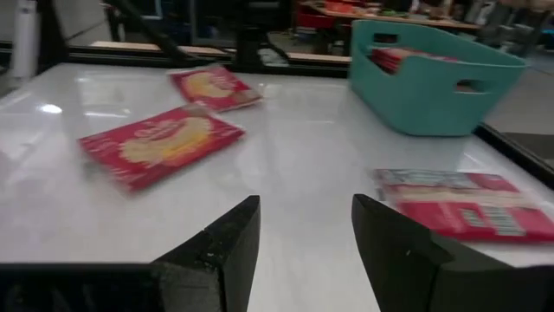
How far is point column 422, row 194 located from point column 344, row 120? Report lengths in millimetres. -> Measured point to point, point column 422, row 194 and point column 344, row 120 are 187 millimetres apart.
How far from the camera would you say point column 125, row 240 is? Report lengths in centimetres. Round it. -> The estimated depth of point column 125, row 240 from the camera is 23 centimetres.
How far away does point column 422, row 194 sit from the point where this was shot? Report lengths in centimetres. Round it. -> Along the camera's viewing axis, point column 422, row 194 is 29 centimetres out.
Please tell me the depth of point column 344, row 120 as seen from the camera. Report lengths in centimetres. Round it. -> The range from the camera to point column 344, row 120 is 44 centimetres.
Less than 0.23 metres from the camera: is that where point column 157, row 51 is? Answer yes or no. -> No
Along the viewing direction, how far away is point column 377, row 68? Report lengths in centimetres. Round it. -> Point column 377, row 68 is at a depth of 44 centimetres.
